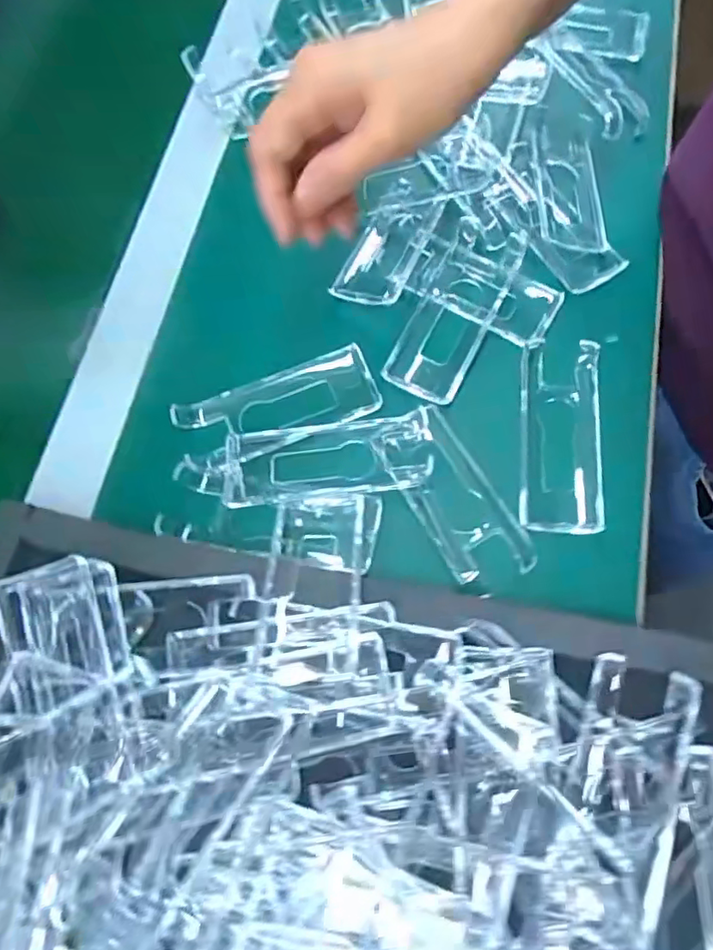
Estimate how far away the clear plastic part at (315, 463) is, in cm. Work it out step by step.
Edge pixels: (224, 477), (432, 446)
True span ≈ 11.4 cm
Apparent span = √((432 - 224)² + (477 - 446)²) = 210 px
Focal length ≈ 600 px
Distance = focal length · true span / apparent span = 600 · 11.4 / 210 = 32.6 cm
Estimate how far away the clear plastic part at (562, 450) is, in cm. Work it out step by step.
Edge pixels: (579, 341), (579, 536)
True span ≈ 10.8 cm
Apparent span = 536 - 341 = 195 px
Distance = focal length · true span / apparent span = 600 · 10.8 / 195 = 33.2 cm
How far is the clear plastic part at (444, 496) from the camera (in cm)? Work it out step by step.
Edge pixels: (416, 408), (520, 574)
True span ≈ 10.4 cm
Apparent span = √((520 - 416)² + (574 - 408)²) = 196 px
Distance = focal length · true span / apparent span = 600 · 10.4 / 196 = 31.8 cm
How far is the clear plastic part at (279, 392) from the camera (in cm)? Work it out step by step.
Edge pixels: (174, 427), (365, 362)
True span ≈ 11.4 cm
Apparent span = √((365 - 174)² + (427 - 362)²) = 202 px
Distance = focal length · true span / apparent span = 600 · 11.4 / 202 = 33.9 cm
